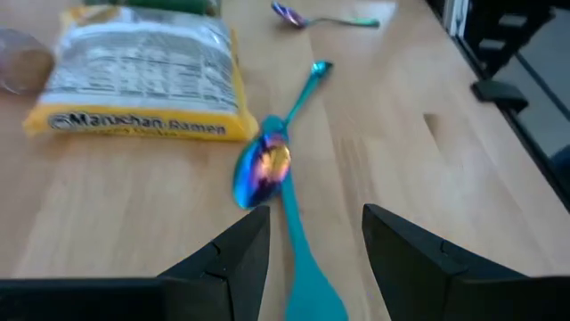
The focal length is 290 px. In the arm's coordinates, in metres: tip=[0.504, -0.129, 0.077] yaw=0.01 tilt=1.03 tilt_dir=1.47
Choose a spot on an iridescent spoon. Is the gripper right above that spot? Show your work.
Iridescent spoon: at (263, 169)
Spot straight below the gripper: (282, 274)
Offset right in the picture ≈ -0.016 m
Offset up in the picture ≈ 0.056 m
Picture right, in the arm's axes = (cos(yaw), sin(yaw)) = (cos(0.01), sin(0.01)) = (1.000, 0.010)
Picture up, in the arm's axes = (-sin(yaw), cos(yaw)) = (-0.010, 1.000)
Move = offset right × picture right + offset up × picture up = -0.016 × (1.000, 0.010) + 0.056 × (-0.010, 1.000) = (-0.017, 0.056) m
New position = tip + move = (0.504, -0.129) + (-0.017, 0.056) = (0.487, -0.073) m
Length of the move = √((-0.017)² + 0.056²) = 0.059 m
Lined up (within 0.02 m)? 0.059 ≥ 0.02, so no
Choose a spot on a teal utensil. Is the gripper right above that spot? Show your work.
Teal utensil: at (298, 241)
Spot straight below the gripper: (282, 274)
Offset right in the picture ≈ 0.009 m
Offset up in the picture ≈ 0.019 m
Picture right, in the arm's axes = (cos(yaw), sin(yaw)) = (cos(0.01), sin(0.01)) = (1.000, 0.010)
Picture up, in the arm's axes = (-sin(yaw), cos(yaw)) = (-0.010, 1.000)
Move = offset right × picture right + offset up × picture up = 0.009 × (1.000, 0.010) + 0.019 × (-0.010, 1.000) = (0.009, 0.019) m
New position = tip + move = (0.504, -0.129) + (0.009, 0.019) = (0.513, -0.110) m
Length of the move = √(0.009² + 0.019²) = 0.021 m
Lined up (within 0.02 m)? 0.021 ≥ 0.02, so no
